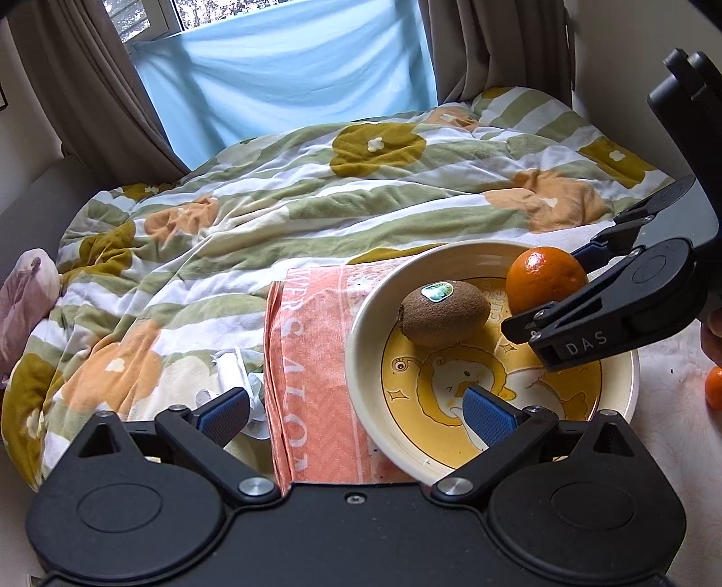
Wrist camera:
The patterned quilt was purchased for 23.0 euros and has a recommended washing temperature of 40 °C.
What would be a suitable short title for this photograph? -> Gripper Handling Fruit Beside a Bed
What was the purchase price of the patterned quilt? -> The patterned quilt was purchased for 23.0 euros.
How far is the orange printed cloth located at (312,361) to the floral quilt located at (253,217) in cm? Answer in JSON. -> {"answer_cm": 62.6}
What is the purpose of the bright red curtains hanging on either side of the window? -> The curtains are greyish brown, not red.
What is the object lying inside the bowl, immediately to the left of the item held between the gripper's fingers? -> It is a brown, fuzzy kiwi with a small sticker on it.
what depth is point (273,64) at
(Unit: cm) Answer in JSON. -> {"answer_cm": 105.2}
